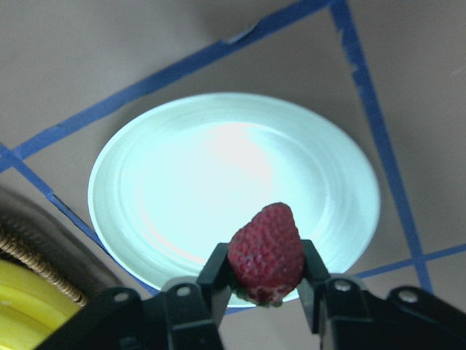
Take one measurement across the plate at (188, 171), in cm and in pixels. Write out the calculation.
Physical span ≈ 18.5 cm
Edge pixels: (88, 200), (374, 174)
Apparent span = √((374 - 88)² + (200 - 174)²) = 287 px
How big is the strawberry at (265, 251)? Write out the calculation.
Physical span ≈ 3.7 cm
Edge pixels: (258, 213), (275, 306)
Apparent span = √((275 - 258)² + (306 - 213)²) = 95 px
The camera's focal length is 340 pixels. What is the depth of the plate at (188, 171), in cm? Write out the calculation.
Depth = focal length · physical span / apparent span = 340 · 18.5 / 287 = 21.9 cm
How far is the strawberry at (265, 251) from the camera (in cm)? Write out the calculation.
Depth = focal length · physical span / apparent span = 340 · 3.7 / 95 = 13.2 cm
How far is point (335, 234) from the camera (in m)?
0.257
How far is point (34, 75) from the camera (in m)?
0.202
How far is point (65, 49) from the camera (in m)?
0.193
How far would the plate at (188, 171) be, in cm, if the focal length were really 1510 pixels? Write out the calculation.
Depth = focal length · physical span / apparent span = 1510 · 18.5 / 287 = 97.3 cm
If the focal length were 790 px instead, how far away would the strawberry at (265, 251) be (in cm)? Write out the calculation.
Depth = focal length · physical span / apparent span = 790 · 3.7 / 95 = 30.8 cm
